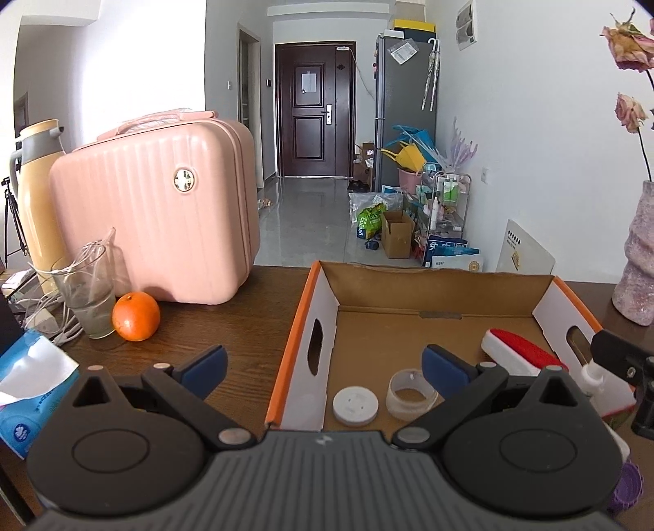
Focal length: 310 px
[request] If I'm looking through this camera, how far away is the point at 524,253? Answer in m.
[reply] Around 1.097 m.
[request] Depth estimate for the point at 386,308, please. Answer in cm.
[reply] Around 38.2 cm.
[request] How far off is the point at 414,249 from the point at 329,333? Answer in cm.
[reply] Around 194.0 cm.
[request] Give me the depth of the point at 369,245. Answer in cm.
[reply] Around 232.4 cm.
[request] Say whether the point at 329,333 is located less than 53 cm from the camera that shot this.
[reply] Yes.
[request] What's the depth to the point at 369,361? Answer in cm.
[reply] Around 31.3 cm.
